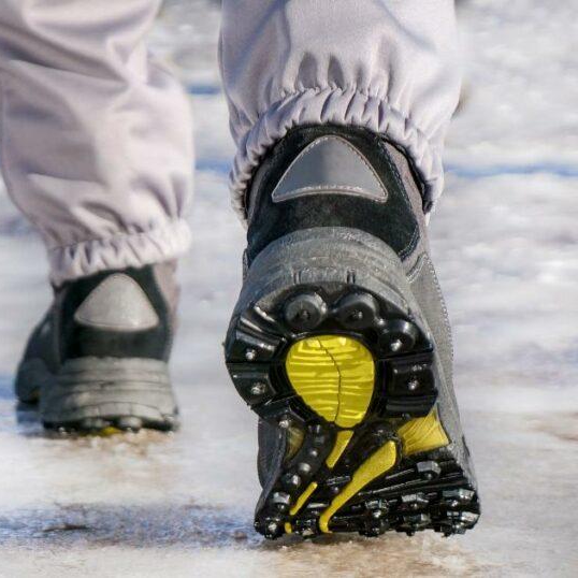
> How far away from the viewer does the elastic pant cuff located at [119, 253] sit (m)? Round it.
Looks like 1.6m.
